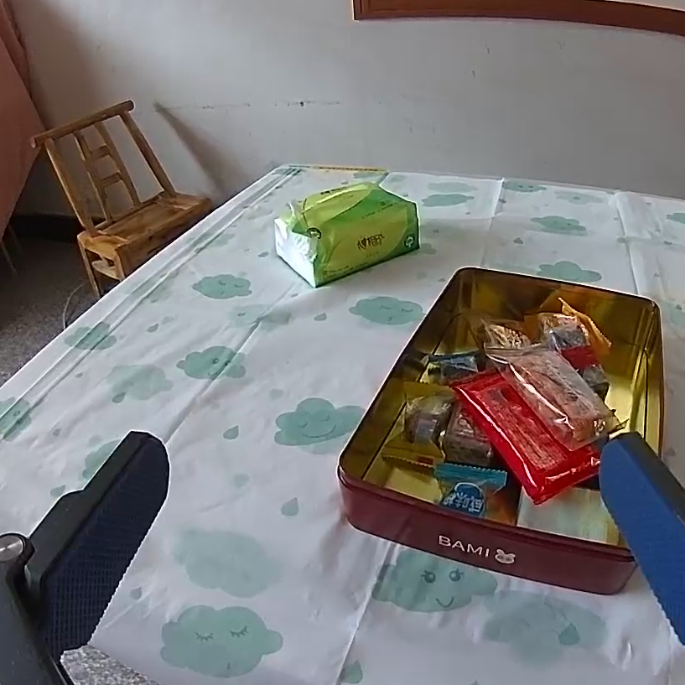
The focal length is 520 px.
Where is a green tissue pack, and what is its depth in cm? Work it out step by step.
Pixel: (332, 235)
Endpoints: (278, 254), (413, 203)
Apparent size = √((413 - 278)² + (254 - 203)²) = 144 px
Real size ≈ 15.5 cm
Depth = focal length · real size / apparent size = 520 · 15.5 / 144 = 56.0 cm
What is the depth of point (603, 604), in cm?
22.6
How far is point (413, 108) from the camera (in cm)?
138.5
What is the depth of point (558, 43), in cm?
116.8
